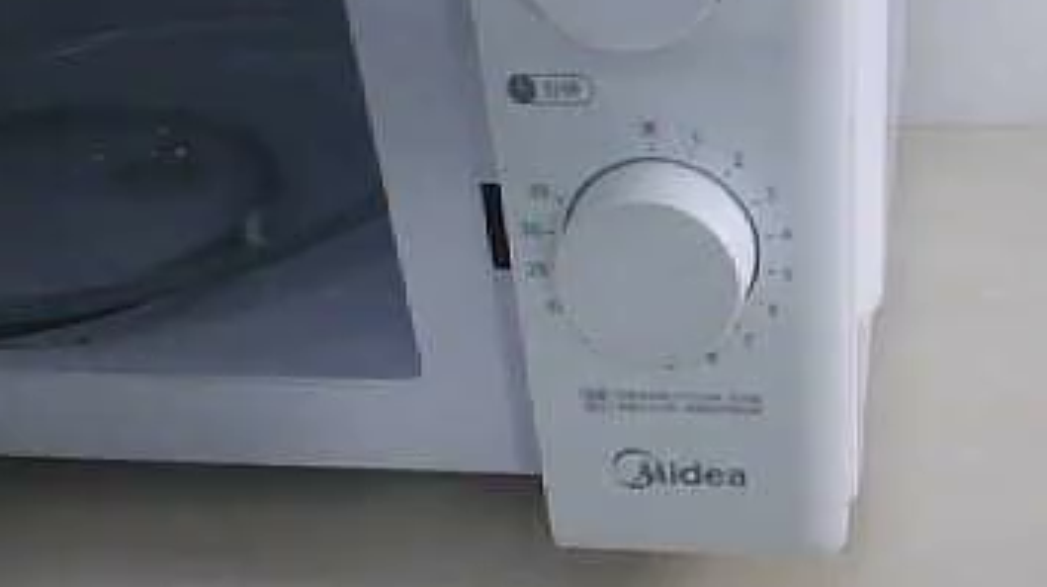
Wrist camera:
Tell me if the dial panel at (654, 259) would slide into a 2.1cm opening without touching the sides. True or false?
False
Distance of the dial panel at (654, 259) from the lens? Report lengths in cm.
33.2cm
